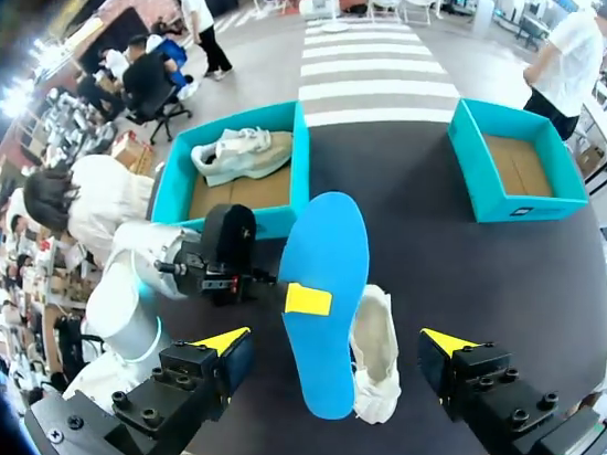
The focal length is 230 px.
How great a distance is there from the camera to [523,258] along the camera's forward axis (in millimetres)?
383

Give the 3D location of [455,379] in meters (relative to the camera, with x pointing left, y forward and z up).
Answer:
(-0.054, 0.058, -0.055)

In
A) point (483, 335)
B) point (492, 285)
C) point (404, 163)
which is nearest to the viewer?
point (483, 335)

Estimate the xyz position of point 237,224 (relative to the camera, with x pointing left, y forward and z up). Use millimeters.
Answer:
(72, 246, 4)

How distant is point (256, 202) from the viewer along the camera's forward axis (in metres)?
0.584

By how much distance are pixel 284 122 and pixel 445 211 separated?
0.454 m

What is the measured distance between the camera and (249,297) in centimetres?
21.5

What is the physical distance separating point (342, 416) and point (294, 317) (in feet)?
0.480

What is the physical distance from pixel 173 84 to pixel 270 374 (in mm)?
2594

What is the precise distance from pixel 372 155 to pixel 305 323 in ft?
1.596

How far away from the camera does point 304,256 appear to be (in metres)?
0.228

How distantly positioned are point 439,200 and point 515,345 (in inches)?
16.46

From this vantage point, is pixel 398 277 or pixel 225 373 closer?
pixel 225 373

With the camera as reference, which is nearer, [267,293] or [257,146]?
[267,293]

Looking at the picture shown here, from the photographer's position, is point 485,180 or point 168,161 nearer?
point 485,180

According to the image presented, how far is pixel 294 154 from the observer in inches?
17.41

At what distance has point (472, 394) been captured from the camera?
0.145ft

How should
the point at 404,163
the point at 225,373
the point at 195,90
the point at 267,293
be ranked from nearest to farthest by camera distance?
1. the point at 225,373
2. the point at 267,293
3. the point at 404,163
4. the point at 195,90

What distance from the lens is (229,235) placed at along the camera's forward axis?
9.29 inches

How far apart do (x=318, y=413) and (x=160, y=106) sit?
8.428ft

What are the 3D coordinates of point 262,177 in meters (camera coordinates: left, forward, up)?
(0.111, 0.603, 0.133)

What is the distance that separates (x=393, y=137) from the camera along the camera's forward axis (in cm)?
57.4

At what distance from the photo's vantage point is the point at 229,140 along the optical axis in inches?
21.63
